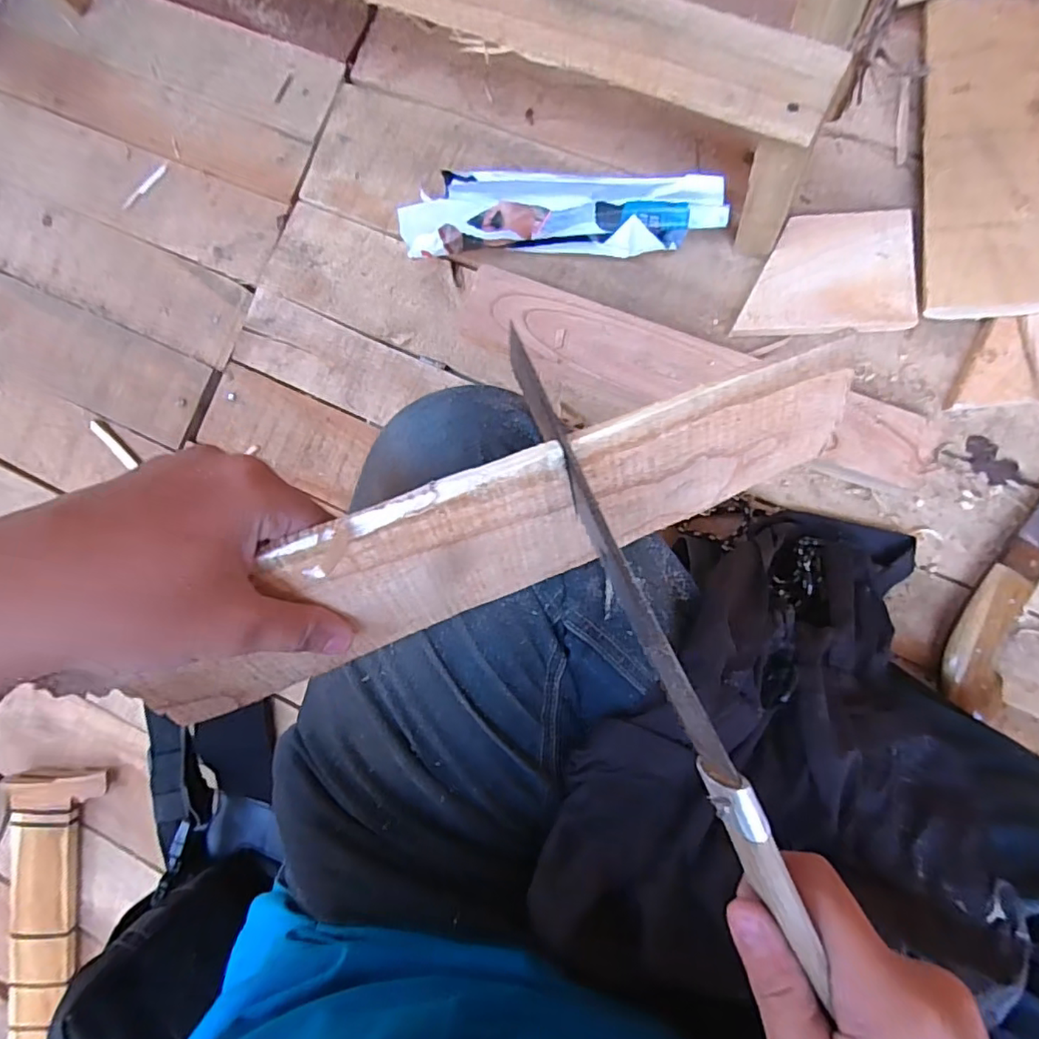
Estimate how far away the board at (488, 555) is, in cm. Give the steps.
Edge pixels: (133, 682), (852, 378)
Real size ≈ 33.7 cm
Apparent size = √((852 - 133)² + (682 - 378)²) = 781 px
Focal length ≈ 570 px
Depth = focal length · real size / apparent size = 570 · 33.7 / 781 = 24.6 cm
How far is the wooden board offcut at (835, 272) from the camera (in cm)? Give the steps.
Edge pixels: (731, 327), (918, 318)
Real size ≈ 15.3 cm
Apparent size = √((918 - 731)² + (327 - 318)²) = 187 px
Depth = focal length · real size / apparent size = 570 · 15.3 / 187 = 46.6 cm
